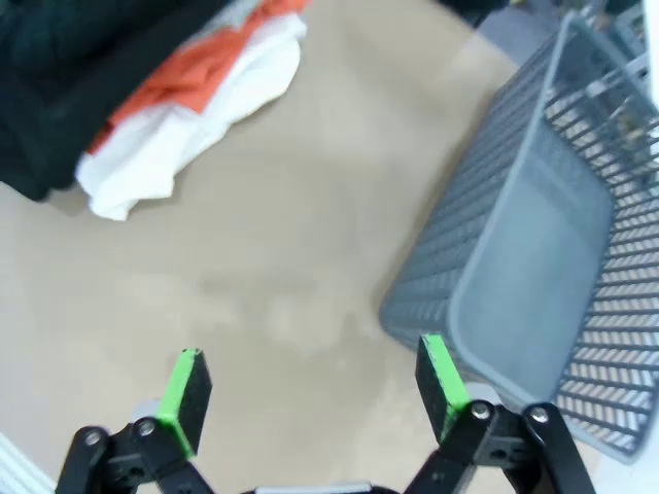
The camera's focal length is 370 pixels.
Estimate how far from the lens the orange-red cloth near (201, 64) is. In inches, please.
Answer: 7.8
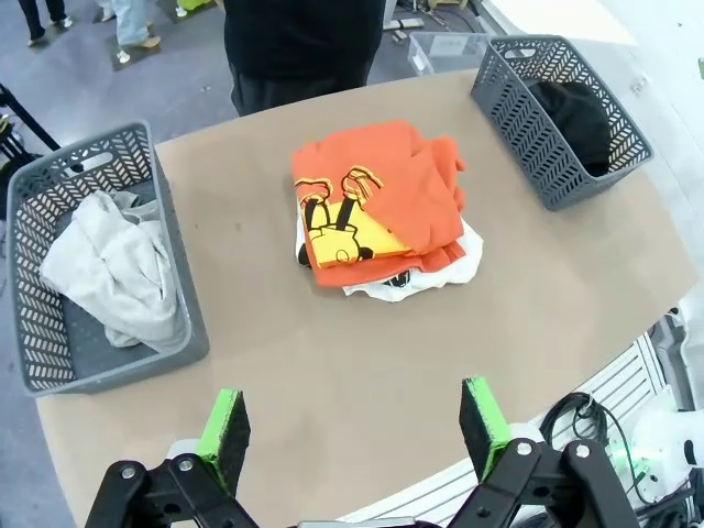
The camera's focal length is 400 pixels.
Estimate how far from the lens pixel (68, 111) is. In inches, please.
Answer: 62.3
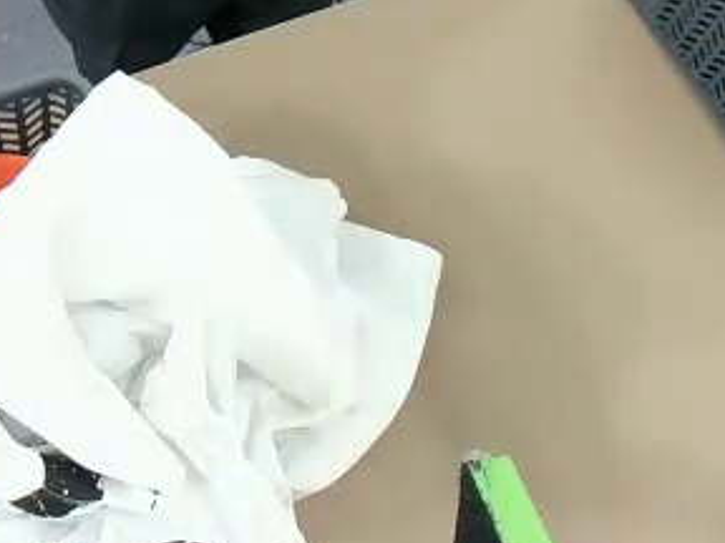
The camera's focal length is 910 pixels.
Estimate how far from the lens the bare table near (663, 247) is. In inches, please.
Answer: 28.9
